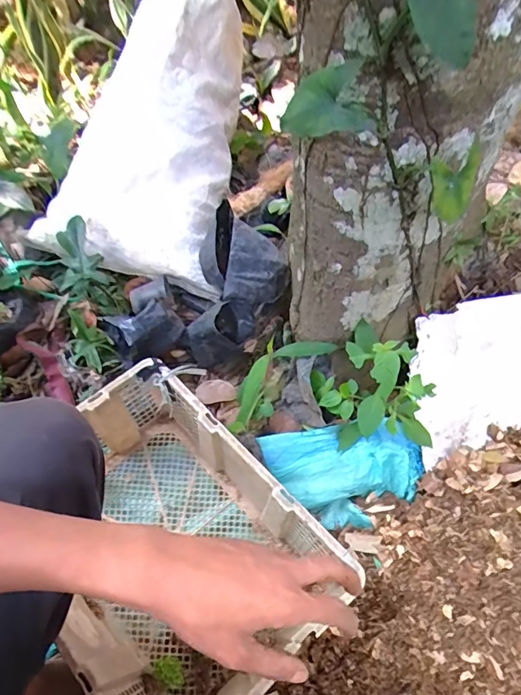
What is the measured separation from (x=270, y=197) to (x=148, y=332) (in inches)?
18.40

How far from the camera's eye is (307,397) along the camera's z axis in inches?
31.08

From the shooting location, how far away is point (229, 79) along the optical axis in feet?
3.875

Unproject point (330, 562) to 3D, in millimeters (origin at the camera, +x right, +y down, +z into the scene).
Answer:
(53, 165, 326)

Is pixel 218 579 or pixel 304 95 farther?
pixel 304 95

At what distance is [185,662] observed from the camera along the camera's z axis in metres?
0.630

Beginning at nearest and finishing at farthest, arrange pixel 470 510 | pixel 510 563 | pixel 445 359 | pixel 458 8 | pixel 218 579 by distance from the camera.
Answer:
pixel 218 579 < pixel 458 8 < pixel 510 563 < pixel 470 510 < pixel 445 359

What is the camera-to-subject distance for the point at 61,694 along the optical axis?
576 mm

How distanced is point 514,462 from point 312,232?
50.9 centimetres

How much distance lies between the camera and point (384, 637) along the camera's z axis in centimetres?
60.8

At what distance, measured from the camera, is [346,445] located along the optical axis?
78.4cm

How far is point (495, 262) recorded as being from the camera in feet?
3.233

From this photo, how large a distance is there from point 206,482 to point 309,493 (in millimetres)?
185

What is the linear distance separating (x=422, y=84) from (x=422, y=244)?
221 millimetres

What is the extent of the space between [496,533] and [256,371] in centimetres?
44.1

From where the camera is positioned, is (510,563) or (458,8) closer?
(458,8)

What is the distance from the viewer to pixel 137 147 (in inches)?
38.87

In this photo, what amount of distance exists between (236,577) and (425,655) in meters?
0.449

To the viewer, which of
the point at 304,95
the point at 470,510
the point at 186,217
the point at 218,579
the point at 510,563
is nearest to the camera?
the point at 218,579

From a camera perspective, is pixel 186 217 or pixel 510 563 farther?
pixel 186 217

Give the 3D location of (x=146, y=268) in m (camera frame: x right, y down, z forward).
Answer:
(-0.241, -0.159, 0.993)

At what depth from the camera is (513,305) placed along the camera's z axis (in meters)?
0.887

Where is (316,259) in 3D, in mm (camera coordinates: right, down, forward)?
(86, -128, 721)
